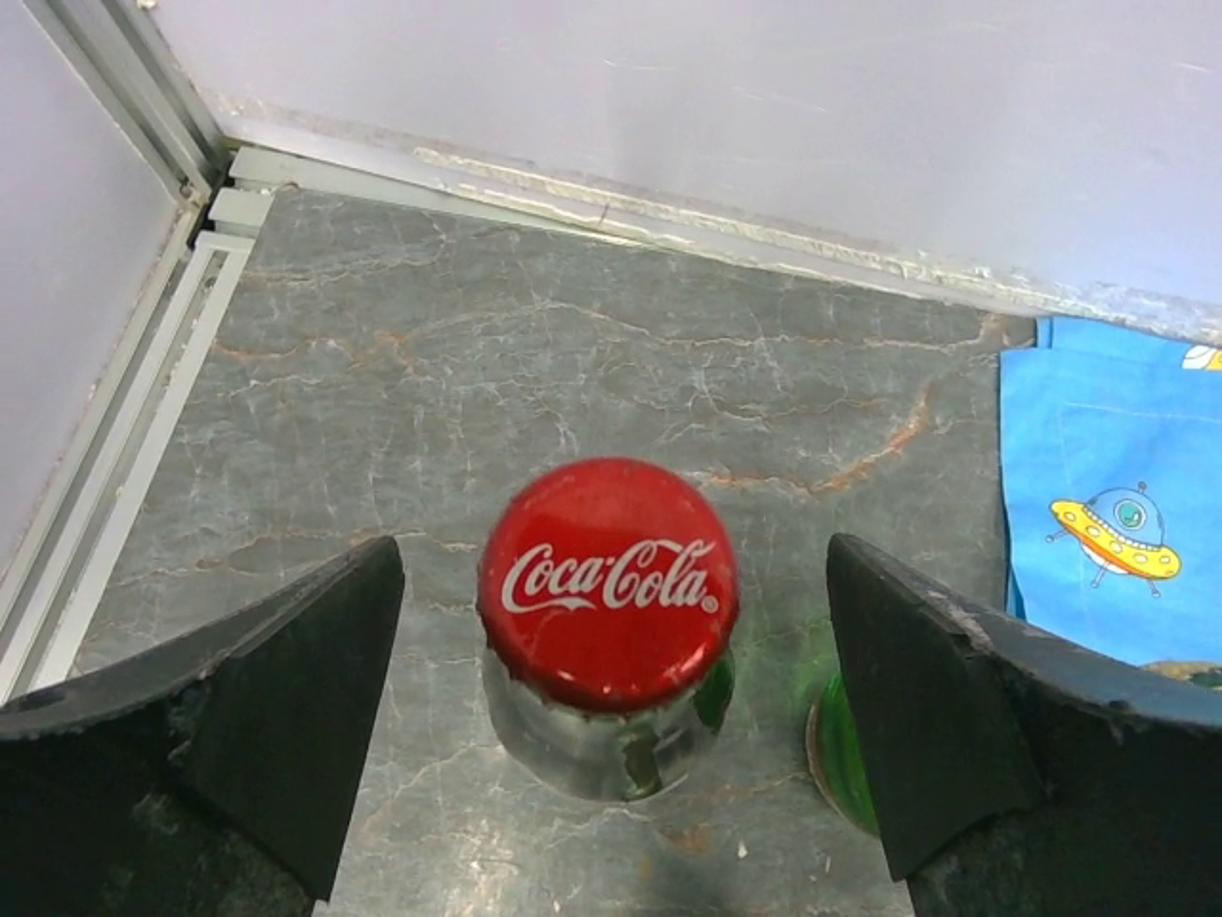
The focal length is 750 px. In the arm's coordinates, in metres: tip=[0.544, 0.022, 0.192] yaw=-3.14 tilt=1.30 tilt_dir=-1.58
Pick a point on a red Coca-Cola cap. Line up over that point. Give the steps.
Red Coca-Cola cap: pixel (608, 577)
Going straight down, the gripper lands at: (602, 674)
Error right in the image ≈ -0.002 m
Error up in the image ≈ -0.024 m, ignoring height (the point only appears above the landing spot because of the viewpoint)
Image right, in the arm's axes = (cos(yaw), sin(yaw)) = (cos(-3.14), sin(-3.14)) = (-1.000, -0.002)
Image up, in the arm's axes = (-sin(yaw), cos(yaw)) = (0.002, -1.000)
Move = error right × image right + error up × image up = -0.002 × (-1.000, -0.002) + (-0.024) × (0.002, -1.000) = (0.002, 0.024) m
Target = tip + move = (0.544, 0.022) + (0.002, 0.024) = (0.546, 0.046) m
Distance to move = √(0.002² + 0.024²) = 0.024 m
Lined up before the move (within 0.02 m)? 0.024 ≥ 0.02, so no
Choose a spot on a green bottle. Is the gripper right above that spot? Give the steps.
Green bottle: pixel (833, 753)
Going straight down, the gripper lands at: (602, 674)
Error right in the image ≈ 0.075 m
Error up in the image ≈ -0.034 m
Image right, in the arm's axes = (cos(yaw), sin(yaw)) = (cos(-3.14), sin(-3.14)) = (-1.000, -0.002)
Image up, in the arm's axes = (-sin(yaw), cos(yaw)) = (0.002, -1.000)
Move = error right × image right + error up × image up = 0.075 × (-1.000, -0.002) + (-0.034) × (0.002, -1.000) = (-0.075, 0.034) m
Target = tip + move = (0.544, 0.022) + (-0.075, 0.034) = (0.469, 0.056) m
Distance to move = √((-0.075)² + 0.034²) = 0.082 m
Lined up (within 0.02 m)? 0.082 ≥ 0.02, so no
